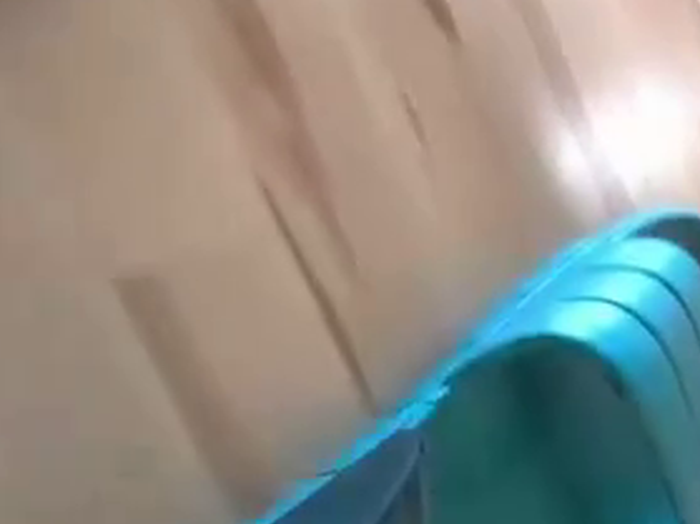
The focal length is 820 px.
From the camera, how far is the spot at (309, 289)? (Unit: inches)
8.4

quick q: the spot at (651, 109) under 5 in from the cam?
no

So how far is the spot at (309, 289) from the spot at (141, 487)? (Unit: inches)
2.4

How far are the spot at (94, 239) and the spot at (651, 109) from each other? (Unit: inches)
8.3

Guess how far the spot at (156, 429) is from the lens. (Unit: inches)
7.4

What depth does the camera see the spot at (94, 239) at? (Unit: inches)
7.5

What's the depth of the spot at (79, 445) in this frame? (Unit: inches)
7.1

I want to know how far the spot at (141, 487) is from the camera. (Unit: inches)
7.2

